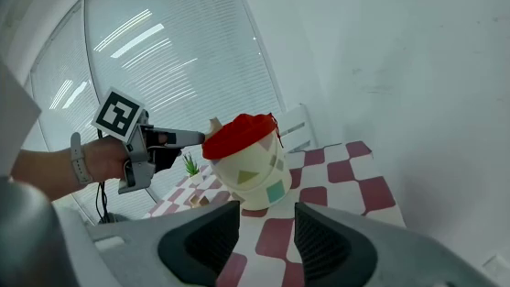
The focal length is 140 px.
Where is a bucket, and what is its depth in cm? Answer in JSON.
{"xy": [245, 152], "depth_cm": 26.6}
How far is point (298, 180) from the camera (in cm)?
37.0
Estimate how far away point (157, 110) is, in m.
0.69
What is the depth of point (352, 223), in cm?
5.9
